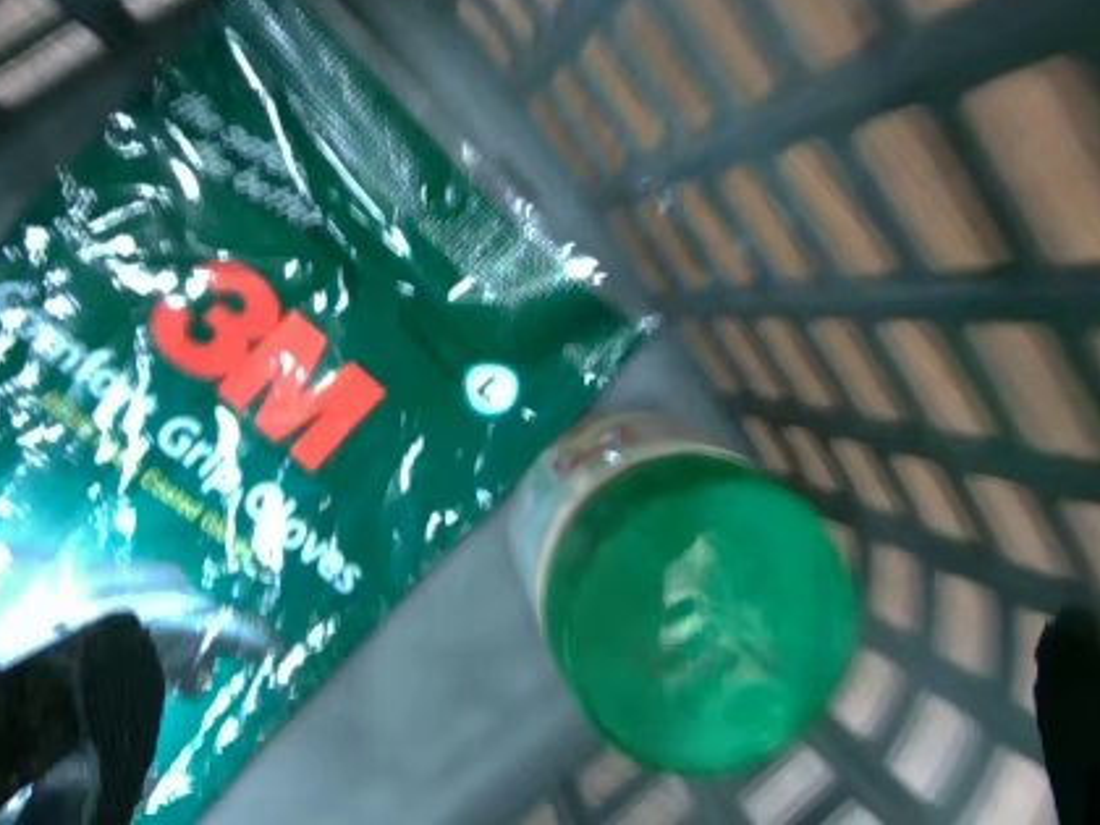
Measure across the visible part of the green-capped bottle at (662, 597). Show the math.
Physical span ≈ 6.0 cm
Edge pixels: (552, 653), (822, 518)
Span in the image = √((822 - 552)² + (653 - 518)²) = 302 px
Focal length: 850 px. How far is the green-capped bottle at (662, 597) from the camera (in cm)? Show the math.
Depth = focal length × physical span / span in the image = 850 × 6.0 / 302 = 16.9 cm
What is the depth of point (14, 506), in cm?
21.0
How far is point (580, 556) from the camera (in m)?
0.167
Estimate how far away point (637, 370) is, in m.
0.245
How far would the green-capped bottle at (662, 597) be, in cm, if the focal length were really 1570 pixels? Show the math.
Depth = focal length × physical span / span in the image = 1570 × 6.0 / 302 = 31.2 cm
